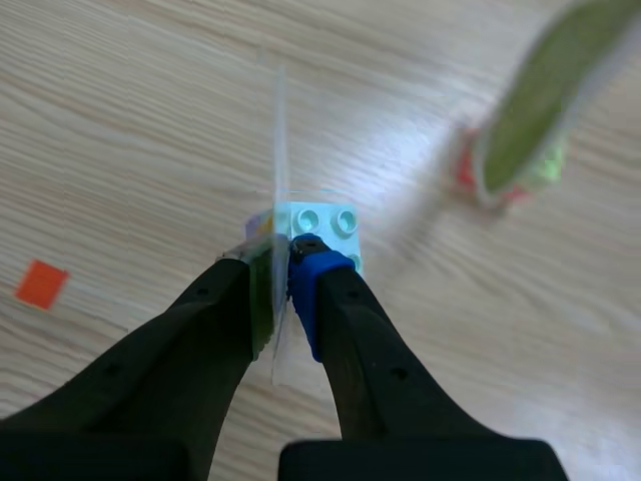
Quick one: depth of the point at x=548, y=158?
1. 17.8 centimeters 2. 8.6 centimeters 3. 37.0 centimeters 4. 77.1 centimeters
1
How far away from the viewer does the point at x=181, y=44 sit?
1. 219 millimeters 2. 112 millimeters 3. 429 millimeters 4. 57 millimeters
1
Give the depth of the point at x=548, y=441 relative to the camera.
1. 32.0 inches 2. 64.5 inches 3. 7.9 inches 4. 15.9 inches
3
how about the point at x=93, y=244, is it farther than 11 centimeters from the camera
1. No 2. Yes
2
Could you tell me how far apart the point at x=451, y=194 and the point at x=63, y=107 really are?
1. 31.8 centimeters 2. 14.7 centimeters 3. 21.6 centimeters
3
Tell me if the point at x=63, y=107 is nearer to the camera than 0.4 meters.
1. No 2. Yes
2
